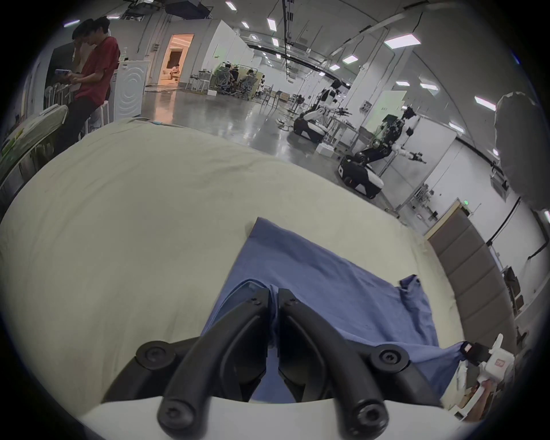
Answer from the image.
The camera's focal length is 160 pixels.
Question: Between the surface at 249,115 and the surface at 161,165, which is nearer the lens?
Answer: The surface at 161,165.

Question: how far between the surface at 263,172 and the surface at 253,134
Answer: 212 cm.

Question: How far back from the lens is the surface at 337,82?
Answer: 250 cm.

